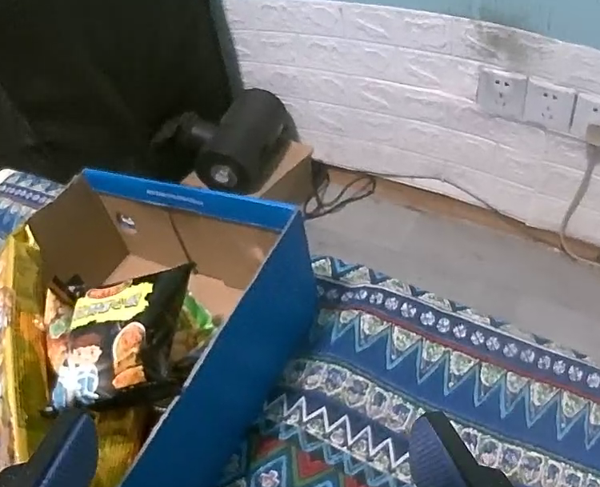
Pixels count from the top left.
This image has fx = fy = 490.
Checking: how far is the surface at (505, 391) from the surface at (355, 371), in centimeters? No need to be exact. 12
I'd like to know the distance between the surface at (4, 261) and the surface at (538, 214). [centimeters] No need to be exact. 90
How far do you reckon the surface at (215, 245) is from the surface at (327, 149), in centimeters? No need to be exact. 70
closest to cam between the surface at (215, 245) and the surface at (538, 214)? surface at (215, 245)
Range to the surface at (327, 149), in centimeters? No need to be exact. 107
